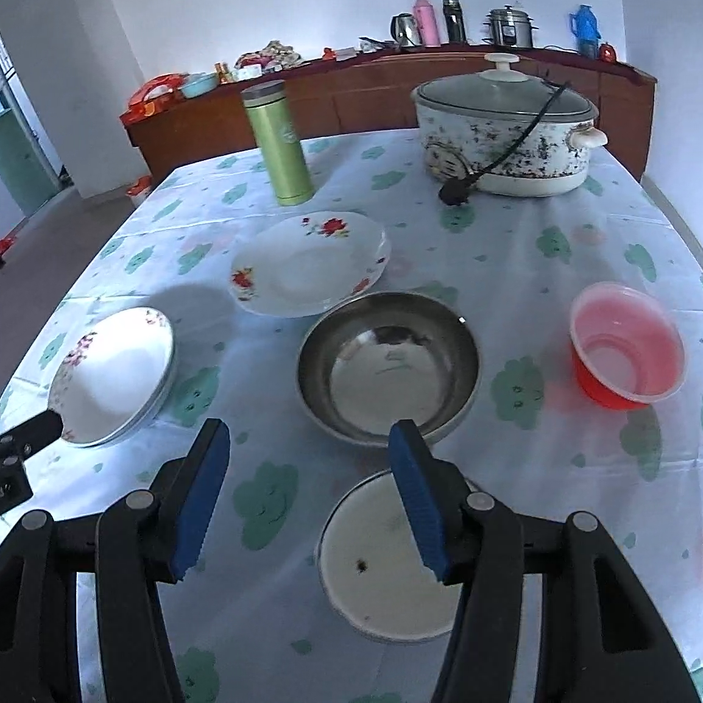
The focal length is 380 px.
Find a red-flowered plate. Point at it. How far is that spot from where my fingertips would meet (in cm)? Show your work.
Where the fingertips would meet: at (309, 434), depth ~ 12.9 cm
Red-flowered plate: at (301, 267), depth ~ 43.5 cm
Forward = object depth - fingertip depth = 43.5 - 12.9 = 30.6 cm
Right of the fingertips ~ -0.8 cm
Down from the fingertips ~ -11.1 cm
Total distance = sqrt(forward**2 + right**2 + down**2) = sqrt(30.6**2 + (-0.8)**2 + (-11.1)**2) = 32.6 cm
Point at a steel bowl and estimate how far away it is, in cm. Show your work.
Location: (385, 357)
Edges: (297, 369), (480, 369)
Size in pixels = 480 - 297 = 183 px
Real size ~ 12.6 cm
Distance from the camera = focal length * real size / size in pixels = 380 * 12.6 / 183 = 26.2 cm
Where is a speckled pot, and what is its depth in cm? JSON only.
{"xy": [551, 159], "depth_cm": 36.1}
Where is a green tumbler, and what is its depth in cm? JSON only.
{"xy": [267, 107], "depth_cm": 43.5}
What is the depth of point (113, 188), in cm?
340.8
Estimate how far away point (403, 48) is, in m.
1.629
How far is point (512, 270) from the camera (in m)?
0.348
